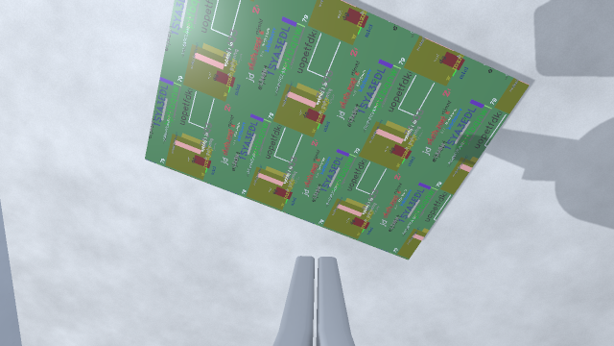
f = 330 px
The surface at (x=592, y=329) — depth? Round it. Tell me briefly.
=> Approximately 31 centimetres.
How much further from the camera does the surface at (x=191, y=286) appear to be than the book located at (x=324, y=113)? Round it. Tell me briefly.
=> About 12 centimetres further away.
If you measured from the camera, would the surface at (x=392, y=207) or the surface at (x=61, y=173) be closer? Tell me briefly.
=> Closer: the surface at (x=392, y=207)
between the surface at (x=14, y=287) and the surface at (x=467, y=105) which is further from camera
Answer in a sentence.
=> The surface at (x=14, y=287) is further away.
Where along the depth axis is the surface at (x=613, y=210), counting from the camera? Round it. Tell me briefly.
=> 26 centimetres or so.
